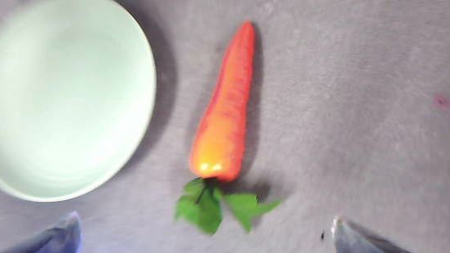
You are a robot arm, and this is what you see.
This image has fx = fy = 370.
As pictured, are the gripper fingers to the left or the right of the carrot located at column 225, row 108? left
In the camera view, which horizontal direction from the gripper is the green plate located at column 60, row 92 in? left
